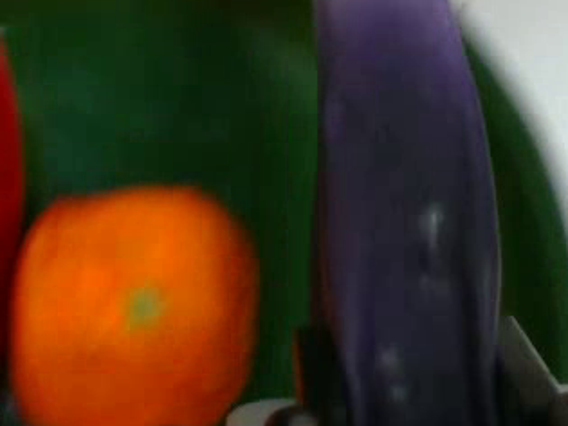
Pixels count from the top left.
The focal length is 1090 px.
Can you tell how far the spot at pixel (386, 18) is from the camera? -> 186mm
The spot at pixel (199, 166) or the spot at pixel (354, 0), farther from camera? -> the spot at pixel (199, 166)
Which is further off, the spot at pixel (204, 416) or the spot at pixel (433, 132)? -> the spot at pixel (204, 416)
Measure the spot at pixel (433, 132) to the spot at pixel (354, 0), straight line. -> 28mm
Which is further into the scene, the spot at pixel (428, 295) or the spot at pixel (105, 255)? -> the spot at pixel (105, 255)
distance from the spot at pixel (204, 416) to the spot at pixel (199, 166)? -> 72mm
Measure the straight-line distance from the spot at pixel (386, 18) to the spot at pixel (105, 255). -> 80mm
